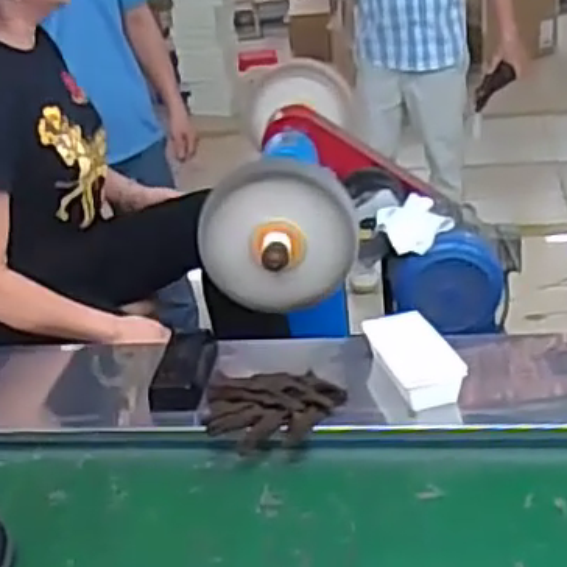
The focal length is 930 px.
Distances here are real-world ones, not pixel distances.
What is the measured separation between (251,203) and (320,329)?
1.447ft

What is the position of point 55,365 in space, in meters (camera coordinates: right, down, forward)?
(-0.365, 0.131, 1.487)

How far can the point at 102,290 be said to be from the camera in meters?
1.674

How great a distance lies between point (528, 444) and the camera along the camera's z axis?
109.6 centimetres

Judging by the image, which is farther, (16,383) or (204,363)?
(16,383)

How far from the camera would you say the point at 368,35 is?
2854mm

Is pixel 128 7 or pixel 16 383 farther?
pixel 128 7

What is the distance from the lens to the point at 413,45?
2826 millimetres

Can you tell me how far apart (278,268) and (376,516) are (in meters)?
0.575

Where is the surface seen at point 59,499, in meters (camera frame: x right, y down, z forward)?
(-0.268, 0.259, 1.110)

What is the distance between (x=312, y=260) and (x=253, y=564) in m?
0.628

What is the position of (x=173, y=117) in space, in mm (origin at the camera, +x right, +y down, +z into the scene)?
(-293, -442, 2489)

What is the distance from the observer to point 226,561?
0.997 meters

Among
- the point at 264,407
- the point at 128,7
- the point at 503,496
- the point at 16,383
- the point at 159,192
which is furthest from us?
the point at 128,7

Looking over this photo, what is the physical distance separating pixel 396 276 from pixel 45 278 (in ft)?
2.300

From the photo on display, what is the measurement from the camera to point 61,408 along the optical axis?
1599mm

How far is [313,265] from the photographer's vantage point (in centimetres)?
151.4

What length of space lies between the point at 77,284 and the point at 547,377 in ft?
2.679

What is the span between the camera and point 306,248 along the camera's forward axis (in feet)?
4.932

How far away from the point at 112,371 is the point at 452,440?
75.0 cm

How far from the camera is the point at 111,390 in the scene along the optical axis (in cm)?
165.2

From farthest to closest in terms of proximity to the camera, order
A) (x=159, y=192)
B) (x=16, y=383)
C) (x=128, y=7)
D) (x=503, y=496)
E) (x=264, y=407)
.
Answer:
(x=128, y=7) → (x=159, y=192) → (x=16, y=383) → (x=264, y=407) → (x=503, y=496)

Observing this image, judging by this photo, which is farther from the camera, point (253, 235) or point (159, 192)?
point (159, 192)
